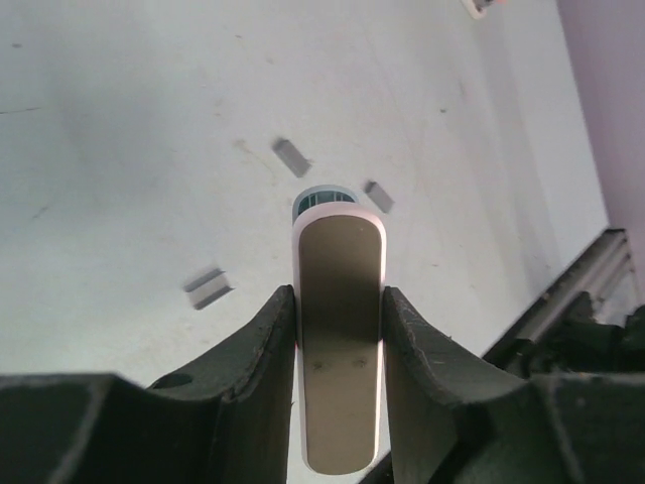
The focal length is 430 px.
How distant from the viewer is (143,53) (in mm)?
262

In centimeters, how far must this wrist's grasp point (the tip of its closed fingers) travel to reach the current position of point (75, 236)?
16.1

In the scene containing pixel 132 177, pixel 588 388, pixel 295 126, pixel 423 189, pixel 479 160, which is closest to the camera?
pixel 588 388

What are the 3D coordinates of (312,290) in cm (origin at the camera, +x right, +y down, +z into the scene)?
(-0.3, 1.5, 13.2)

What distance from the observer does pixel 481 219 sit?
1.519 ft

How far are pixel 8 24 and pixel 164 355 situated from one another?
18.9 centimetres

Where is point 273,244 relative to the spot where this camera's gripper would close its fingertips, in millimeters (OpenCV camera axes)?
(-40, -17, 155)

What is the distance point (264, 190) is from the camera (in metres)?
0.304

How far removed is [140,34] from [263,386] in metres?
0.262

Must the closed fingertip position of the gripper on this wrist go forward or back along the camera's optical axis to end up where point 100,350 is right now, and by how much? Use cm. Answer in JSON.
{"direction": "forward", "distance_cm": 8.6}

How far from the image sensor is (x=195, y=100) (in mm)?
279

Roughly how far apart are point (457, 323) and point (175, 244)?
283mm

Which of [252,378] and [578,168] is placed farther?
[578,168]

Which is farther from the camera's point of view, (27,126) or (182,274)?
(182,274)

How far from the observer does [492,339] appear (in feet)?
1.502

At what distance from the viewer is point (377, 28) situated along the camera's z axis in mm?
388

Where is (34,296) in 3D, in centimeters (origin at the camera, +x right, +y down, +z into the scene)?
(-14.2, 2.7, 22.0)

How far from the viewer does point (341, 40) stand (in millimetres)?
360

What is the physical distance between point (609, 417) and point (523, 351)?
1.681ft

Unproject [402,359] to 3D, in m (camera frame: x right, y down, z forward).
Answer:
(0.016, 0.023, 0.083)

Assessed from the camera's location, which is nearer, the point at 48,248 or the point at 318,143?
the point at 48,248

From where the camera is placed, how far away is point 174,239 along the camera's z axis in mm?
264

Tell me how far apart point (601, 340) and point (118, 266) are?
511 mm

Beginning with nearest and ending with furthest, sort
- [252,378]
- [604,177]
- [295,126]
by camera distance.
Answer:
1. [252,378]
2. [295,126]
3. [604,177]

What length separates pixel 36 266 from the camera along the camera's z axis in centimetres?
22.2

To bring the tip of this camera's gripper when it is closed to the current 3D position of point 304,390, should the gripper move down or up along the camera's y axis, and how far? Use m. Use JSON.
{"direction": "down", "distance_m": 0.031}

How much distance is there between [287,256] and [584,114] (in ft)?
1.964
